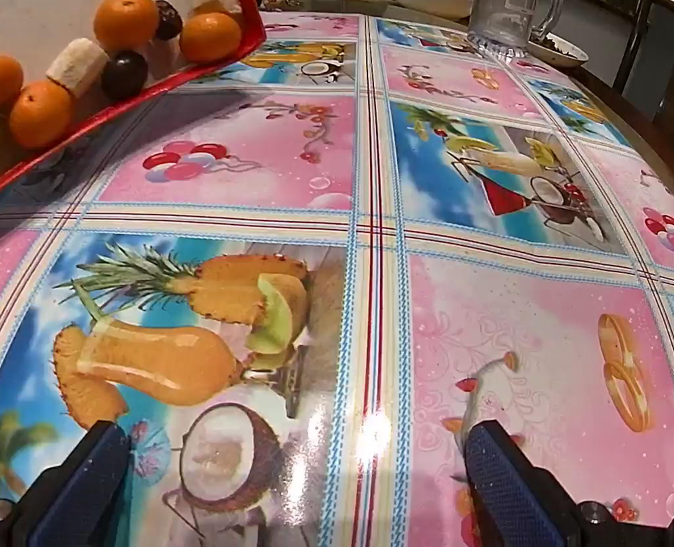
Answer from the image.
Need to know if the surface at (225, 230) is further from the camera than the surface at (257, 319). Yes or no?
Yes
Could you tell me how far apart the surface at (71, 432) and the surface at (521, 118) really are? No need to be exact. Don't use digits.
Three hundred thirty-one millimetres
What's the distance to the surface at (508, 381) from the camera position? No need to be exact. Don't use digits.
One hundred twenty-six millimetres
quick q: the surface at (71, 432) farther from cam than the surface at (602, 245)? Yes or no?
No
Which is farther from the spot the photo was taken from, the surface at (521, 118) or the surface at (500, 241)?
The surface at (521, 118)
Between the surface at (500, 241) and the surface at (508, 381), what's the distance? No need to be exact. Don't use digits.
Seventy millimetres
